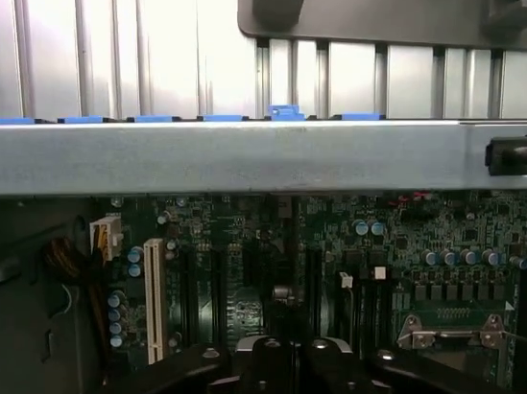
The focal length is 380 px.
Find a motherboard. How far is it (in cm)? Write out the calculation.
Pixel: (417, 271)
Endpoints: (108, 288), (518, 288)
Apparent size = 518 - 108 = 410 px
Actual size ≈ 27.2 cm
Depth = focal length · actual size / apparent size = 380 · 27.2 / 410 = 25.2 cm
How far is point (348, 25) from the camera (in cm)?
24.7
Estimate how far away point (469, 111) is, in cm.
25.6
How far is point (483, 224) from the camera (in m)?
0.246
